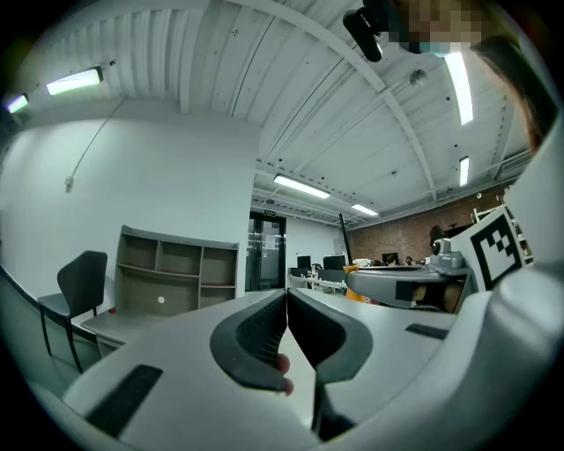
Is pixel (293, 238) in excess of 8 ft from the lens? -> yes
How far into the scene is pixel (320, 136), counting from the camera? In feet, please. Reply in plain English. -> Depth: 5.6 ft.
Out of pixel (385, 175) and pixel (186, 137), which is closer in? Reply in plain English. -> Should be pixel (186, 137).
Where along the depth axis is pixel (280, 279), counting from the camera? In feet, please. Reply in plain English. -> The camera is 12.9 ft from pixel (280, 279).
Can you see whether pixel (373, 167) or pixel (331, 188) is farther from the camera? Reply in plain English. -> Pixel (331, 188), by depth.
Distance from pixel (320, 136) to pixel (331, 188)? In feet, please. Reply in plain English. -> Straight line: 5.1 ft.
